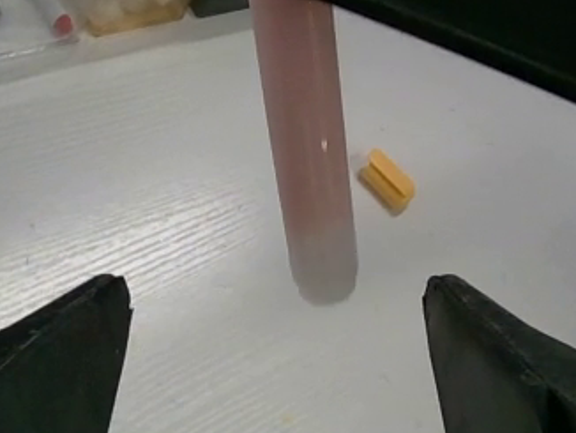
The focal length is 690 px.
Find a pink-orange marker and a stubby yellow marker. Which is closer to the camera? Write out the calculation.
Pink-orange marker: pixel (294, 32), depth: about 10.7 cm
Stubby yellow marker: pixel (380, 175), depth: about 49.7 cm
Depths: 10.7 < 49.7
Closer to the camera: pink-orange marker
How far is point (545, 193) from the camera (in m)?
0.58
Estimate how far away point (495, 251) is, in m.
0.53
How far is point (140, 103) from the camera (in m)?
0.45
